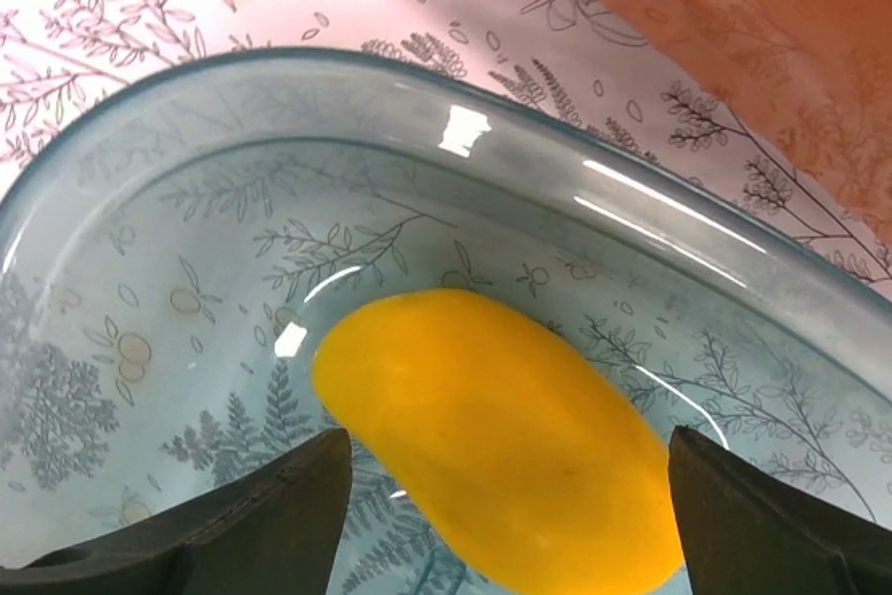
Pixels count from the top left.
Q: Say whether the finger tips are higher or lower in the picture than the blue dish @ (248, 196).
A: In the picture, the finger tips appear lower than the blue dish @ (248, 196).
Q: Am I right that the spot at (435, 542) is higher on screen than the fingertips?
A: No.
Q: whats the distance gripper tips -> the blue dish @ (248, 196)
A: Estimated at 11.7 centimeters.
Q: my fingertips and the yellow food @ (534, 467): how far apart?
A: I estimate 1.1 centimeters.
